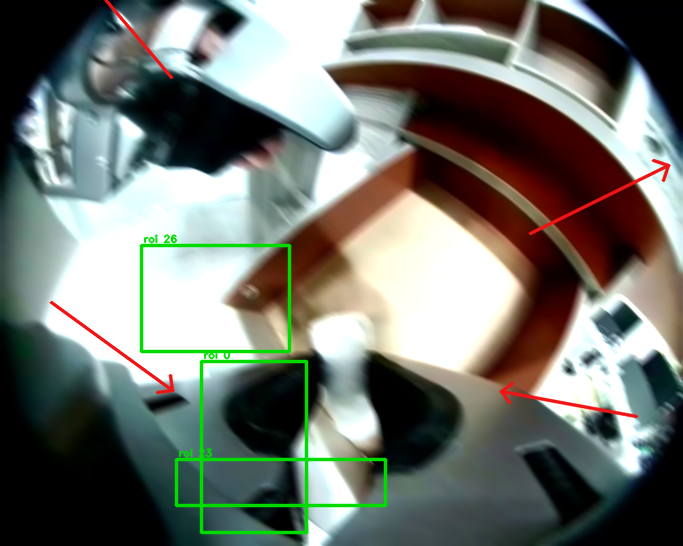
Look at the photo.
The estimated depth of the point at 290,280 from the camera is 14.7 centimeters.
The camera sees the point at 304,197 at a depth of 78.5 centimeters.
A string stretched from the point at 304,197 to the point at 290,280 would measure 77.2 centimeters.
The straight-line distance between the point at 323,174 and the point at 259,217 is 38.8 centimeters.
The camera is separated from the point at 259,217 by 69.5 centimeters.
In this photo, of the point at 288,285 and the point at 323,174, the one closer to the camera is the point at 288,285.
